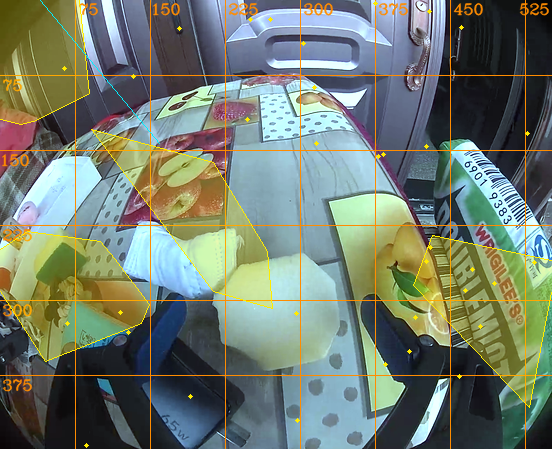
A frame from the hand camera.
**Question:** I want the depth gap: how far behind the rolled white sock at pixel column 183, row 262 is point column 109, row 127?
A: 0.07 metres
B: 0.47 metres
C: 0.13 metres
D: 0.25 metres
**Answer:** D

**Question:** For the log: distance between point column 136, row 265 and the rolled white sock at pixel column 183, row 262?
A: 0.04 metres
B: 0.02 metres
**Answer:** A

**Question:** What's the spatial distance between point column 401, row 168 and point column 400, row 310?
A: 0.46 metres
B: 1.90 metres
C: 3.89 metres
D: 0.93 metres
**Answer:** D

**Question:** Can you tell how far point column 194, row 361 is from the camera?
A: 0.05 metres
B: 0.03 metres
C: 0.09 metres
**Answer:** C

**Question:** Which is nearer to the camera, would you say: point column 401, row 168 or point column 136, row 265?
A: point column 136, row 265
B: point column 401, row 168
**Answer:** A

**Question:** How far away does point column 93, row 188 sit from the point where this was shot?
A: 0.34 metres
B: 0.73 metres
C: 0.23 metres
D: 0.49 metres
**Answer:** C

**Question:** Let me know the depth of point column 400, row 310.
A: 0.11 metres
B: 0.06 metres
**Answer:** A

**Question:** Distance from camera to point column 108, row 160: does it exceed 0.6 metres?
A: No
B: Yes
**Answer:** A

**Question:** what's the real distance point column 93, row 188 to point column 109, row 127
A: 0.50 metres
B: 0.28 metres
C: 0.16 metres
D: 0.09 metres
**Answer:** B

